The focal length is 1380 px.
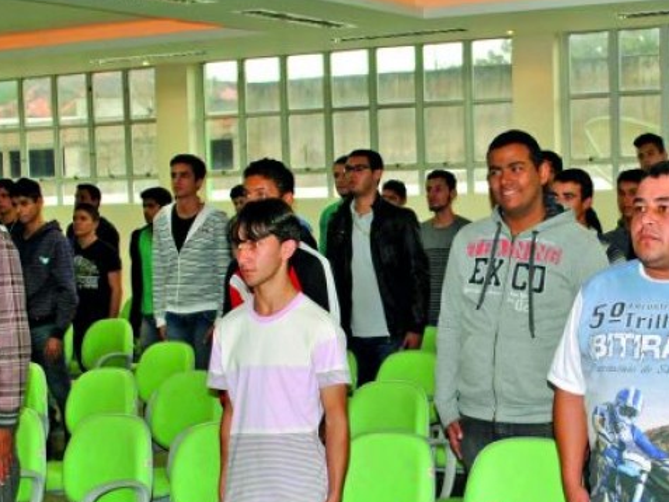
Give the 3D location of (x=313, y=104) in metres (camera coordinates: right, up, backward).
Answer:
(-0.21, 1.61, -15.54)

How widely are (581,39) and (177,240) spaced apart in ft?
22.4

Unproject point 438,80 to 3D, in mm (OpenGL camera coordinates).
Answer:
(1102, 1789, -14650)

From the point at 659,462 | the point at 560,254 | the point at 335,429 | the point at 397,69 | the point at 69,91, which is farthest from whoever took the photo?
the point at 69,91

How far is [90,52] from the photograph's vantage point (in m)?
14.4

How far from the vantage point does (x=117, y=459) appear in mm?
4809

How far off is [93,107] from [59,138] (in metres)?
0.70

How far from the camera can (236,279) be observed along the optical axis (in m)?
4.31

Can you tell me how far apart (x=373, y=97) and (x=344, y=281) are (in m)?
8.14

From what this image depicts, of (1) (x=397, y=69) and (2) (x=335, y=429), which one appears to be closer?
(2) (x=335, y=429)

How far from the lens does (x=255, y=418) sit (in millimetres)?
3641

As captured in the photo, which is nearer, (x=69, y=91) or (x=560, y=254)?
(x=560, y=254)

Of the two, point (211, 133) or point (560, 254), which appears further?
point (211, 133)

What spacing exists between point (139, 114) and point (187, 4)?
5.92 m

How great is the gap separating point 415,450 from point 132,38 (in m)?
10.2

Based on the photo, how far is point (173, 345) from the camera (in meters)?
6.77

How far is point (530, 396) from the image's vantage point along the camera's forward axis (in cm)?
430

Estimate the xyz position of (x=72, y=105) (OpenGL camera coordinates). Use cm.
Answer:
(-320, 177, -1775)

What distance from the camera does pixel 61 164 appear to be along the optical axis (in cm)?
1783

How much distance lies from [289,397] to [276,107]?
486 inches

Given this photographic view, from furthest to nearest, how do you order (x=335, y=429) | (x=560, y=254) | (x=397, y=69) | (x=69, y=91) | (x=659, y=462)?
(x=69, y=91)
(x=397, y=69)
(x=560, y=254)
(x=335, y=429)
(x=659, y=462)

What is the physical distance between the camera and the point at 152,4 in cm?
1138

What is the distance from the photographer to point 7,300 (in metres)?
4.31
